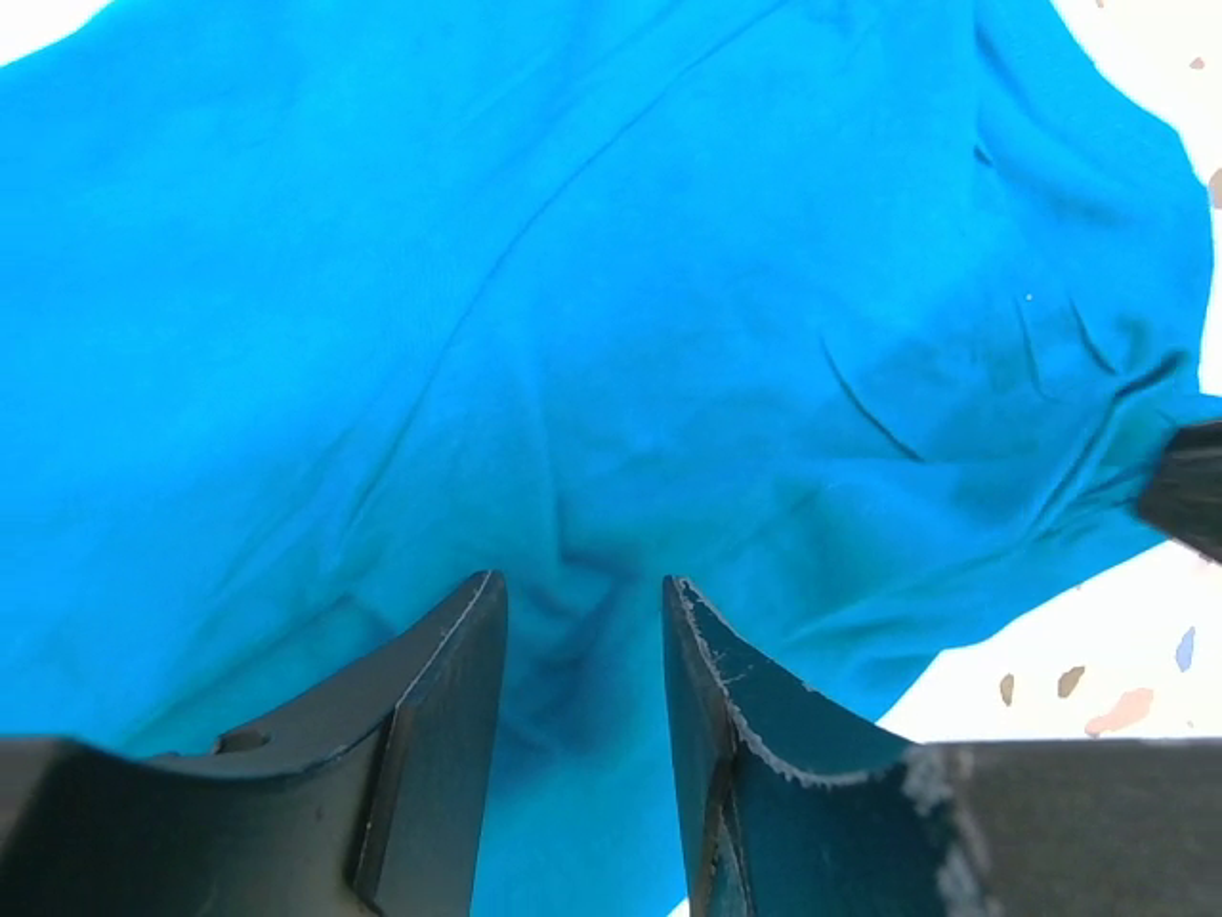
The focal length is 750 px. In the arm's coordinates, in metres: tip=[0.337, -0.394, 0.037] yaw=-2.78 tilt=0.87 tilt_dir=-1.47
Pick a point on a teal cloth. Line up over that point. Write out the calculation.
Teal cloth: at (799, 304)
Going straight down, the gripper lands at: (566, 577)
Gap right in the picture ≈ 0.060 m
Gap up in the picture ≈ 0.064 m
Picture right, in the arm's axes = (cos(yaw), sin(yaw)) = (cos(-2.78), sin(-2.78)) = (-0.935, -0.354)
Picture up, in the arm's axes = (-sin(yaw), cos(yaw)) = (0.354, -0.935)
Move = gap right × picture right + gap up × picture up = 0.060 × (-0.935, -0.354) + 0.064 × (0.354, -0.935) = (-0.033, -0.081) m
Target = tip + move = (0.337, -0.394) + (-0.033, -0.081) = (0.304, -0.475) m
Distance to move = √((-0.033)² + (-0.081)²) = 0.087 m
Lined up before moving (within 0.02 m)? 0.087 ≥ 0.02, so no
